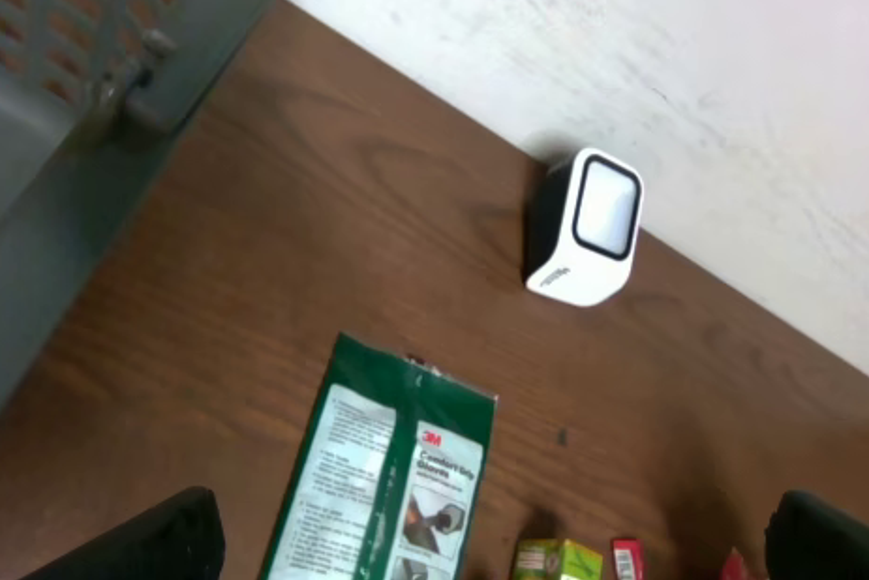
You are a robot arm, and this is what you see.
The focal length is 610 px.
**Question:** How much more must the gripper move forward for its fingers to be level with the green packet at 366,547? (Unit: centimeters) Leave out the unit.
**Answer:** 21.1

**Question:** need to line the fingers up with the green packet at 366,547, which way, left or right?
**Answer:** left

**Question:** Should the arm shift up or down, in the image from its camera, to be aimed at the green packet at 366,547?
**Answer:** down

